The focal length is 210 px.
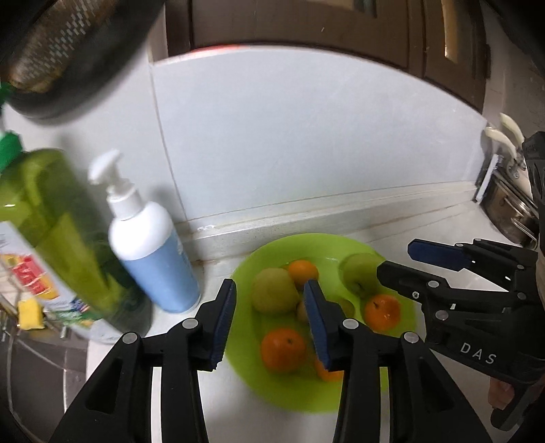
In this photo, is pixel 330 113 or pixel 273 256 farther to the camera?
pixel 273 256

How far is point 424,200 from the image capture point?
32.1 centimetres

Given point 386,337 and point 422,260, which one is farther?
point 422,260

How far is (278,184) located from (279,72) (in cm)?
13.0

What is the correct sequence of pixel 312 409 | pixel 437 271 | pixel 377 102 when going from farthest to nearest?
pixel 437 271, pixel 377 102, pixel 312 409

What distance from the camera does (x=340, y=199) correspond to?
0.28 meters

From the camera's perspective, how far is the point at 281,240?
273 millimetres

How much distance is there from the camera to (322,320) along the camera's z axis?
8.2 centimetres

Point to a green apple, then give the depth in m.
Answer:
(357, 276), 0.204 m

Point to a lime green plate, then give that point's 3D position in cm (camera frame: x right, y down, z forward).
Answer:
[282,392], at (1.2, 14.1, 14.4)

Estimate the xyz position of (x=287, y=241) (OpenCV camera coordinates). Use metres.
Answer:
(0.023, 0.013, 0.273)

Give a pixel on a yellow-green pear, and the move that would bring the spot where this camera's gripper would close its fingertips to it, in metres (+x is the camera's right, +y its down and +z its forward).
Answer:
(273, 294), offset (0.003, 0.024, 0.059)

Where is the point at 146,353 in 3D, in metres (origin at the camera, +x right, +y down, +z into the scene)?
(-0.050, 0.049, 0.063)

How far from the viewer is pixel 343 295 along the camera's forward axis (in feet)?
0.75

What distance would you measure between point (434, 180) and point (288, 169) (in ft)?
1.05

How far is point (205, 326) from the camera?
0.258ft

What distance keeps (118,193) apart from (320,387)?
23.2cm

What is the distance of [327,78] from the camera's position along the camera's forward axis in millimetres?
168

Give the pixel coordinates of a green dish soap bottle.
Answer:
(58, 234)

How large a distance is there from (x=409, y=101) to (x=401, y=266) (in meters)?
0.24

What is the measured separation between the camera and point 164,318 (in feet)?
0.70
